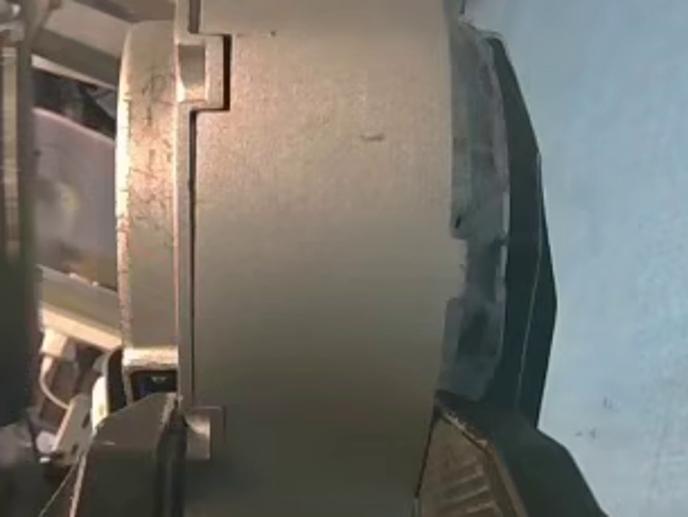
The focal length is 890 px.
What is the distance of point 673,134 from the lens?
1.125 ft

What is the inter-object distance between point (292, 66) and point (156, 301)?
29 millimetres

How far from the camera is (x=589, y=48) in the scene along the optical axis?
0.448m

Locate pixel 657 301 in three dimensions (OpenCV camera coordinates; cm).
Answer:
(10.0, 1.5, 30.7)

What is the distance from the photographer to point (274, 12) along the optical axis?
0.304 ft

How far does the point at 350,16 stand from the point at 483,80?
1.8 centimetres

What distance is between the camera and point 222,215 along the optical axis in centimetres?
8.7

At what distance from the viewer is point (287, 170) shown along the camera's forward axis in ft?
0.288

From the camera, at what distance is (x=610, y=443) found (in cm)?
29.7

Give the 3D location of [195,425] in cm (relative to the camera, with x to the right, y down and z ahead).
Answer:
(-1.5, 1.7, 8.9)

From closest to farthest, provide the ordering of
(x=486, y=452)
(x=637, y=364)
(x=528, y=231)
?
(x=486, y=452), (x=528, y=231), (x=637, y=364)

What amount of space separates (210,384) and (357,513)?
23mm

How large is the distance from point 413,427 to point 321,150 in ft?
0.097

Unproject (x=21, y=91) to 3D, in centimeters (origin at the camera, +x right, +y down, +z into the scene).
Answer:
(-4.1, -2.1, 10.9)

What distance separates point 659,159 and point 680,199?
0.028m

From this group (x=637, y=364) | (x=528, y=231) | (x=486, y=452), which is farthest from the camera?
(x=637, y=364)

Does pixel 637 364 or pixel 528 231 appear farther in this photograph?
pixel 637 364

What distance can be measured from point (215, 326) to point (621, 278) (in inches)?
10.67

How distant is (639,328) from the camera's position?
12.23 inches

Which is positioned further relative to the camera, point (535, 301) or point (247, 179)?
point (535, 301)

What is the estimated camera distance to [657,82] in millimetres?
368

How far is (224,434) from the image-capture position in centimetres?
9.0

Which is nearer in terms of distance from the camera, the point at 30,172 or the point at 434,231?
the point at 434,231
